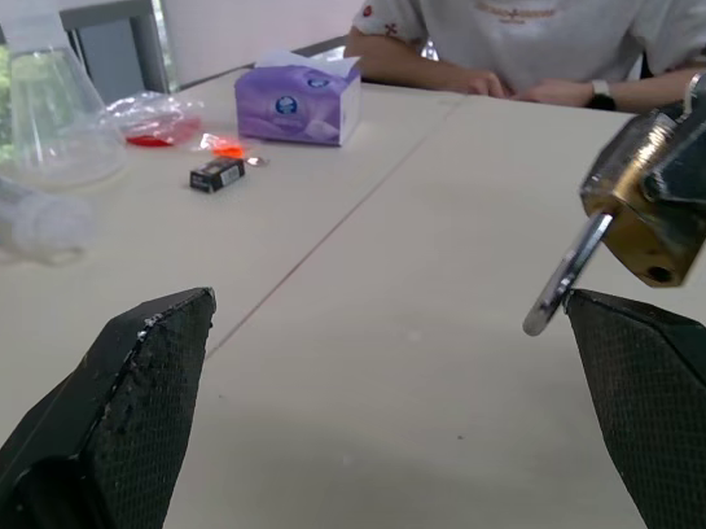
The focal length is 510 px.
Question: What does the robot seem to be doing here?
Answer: It seems to be handling a brass padlock over the table, though the exact goal isn't clear.

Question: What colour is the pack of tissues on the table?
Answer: Purple and white

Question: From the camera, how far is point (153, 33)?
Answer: I'd estimate 93.0 cm.

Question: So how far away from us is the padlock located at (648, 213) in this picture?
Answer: About 9.1 cm from the camera.

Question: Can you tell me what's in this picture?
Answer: Two black gripper fingers reach over a pale table, with a brass padlock at the right, a tissue pack, a clear flask and small items further back, and a person in a white shirt sitting at the far side.

